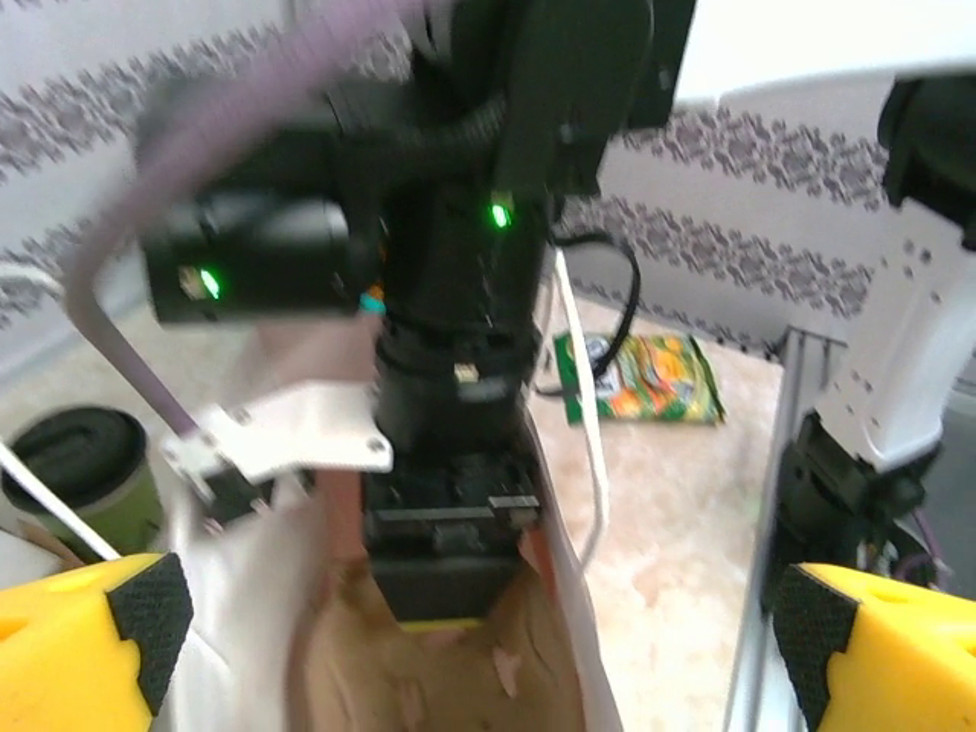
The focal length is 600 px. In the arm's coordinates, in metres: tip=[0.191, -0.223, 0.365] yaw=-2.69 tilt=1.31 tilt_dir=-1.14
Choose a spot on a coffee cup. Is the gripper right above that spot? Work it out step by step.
Coffee cup: pixel (69, 458)
Where the gripper would land: below the picture
Offset right in the picture: about -0.254 m
Offset up in the picture: about 0.208 m
Picture right, in the arm's axes = (cos(yaw), sin(yaw)) = (cos(-2.69), sin(-2.69)) = (-0.900, -0.436)
Picture up, in the arm's axes = (-sin(yaw), cos(yaw)) = (0.436, -0.900)
Move = offset right * picture right + offset up * picture up = -0.254 * (-0.900, -0.436) + 0.208 * (0.436, -0.900) = (0.319, -0.076) m
New position = tip + move = (0.191, -0.223) + (0.319, -0.076) = (0.510, -0.299) m
Distance to move = sqrt(0.319^2 + (-0.076)^2) = 0.328 m
Lined up (within 0.02 m)? 0.328 >= 0.02, so no
